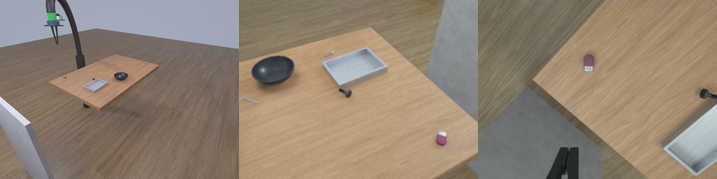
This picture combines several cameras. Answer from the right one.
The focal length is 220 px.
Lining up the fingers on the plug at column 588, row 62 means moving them 0.1 in right and 0.7 in up.
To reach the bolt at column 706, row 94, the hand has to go right.
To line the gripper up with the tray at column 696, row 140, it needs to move 9.1 in right.
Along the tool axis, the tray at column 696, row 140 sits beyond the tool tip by 10.5 in.
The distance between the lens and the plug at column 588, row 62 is 15.8 in.
